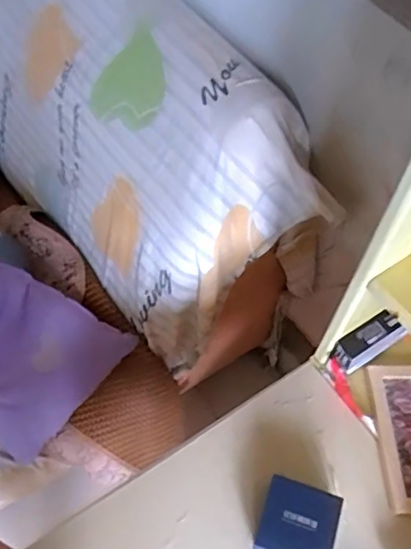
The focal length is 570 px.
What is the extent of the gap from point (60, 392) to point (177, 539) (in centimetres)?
43.4

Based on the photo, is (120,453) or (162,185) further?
(120,453)

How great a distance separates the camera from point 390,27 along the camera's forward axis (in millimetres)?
690

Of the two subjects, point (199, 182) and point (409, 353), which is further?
point (199, 182)

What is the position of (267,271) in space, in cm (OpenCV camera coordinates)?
(11.2, -0.5, 106.5)

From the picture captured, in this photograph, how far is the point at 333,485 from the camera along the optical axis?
2.153 ft

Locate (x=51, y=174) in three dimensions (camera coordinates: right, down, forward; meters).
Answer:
(-0.314, -0.204, 1.146)

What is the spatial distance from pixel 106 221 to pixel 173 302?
0.621 feet

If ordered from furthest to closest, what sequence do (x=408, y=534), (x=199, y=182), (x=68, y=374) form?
(x=68, y=374)
(x=199, y=182)
(x=408, y=534)

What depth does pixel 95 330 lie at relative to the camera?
3.367 feet

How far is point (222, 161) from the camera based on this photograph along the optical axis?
2.760ft

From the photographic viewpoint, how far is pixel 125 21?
90.4 centimetres

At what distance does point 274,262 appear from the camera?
3.451 feet

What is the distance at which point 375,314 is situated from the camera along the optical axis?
695mm

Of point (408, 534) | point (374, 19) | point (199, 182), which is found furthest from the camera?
point (199, 182)

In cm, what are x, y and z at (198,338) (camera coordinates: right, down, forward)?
(-1.3, 11.0, 98.4)

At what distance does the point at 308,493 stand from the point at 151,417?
0.51 metres

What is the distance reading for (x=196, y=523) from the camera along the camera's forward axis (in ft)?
2.08

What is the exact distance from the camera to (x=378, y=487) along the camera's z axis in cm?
65.1

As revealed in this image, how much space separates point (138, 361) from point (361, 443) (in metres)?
0.48

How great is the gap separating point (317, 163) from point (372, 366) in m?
0.35

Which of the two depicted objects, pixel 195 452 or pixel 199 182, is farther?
pixel 199 182

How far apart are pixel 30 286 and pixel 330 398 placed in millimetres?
562
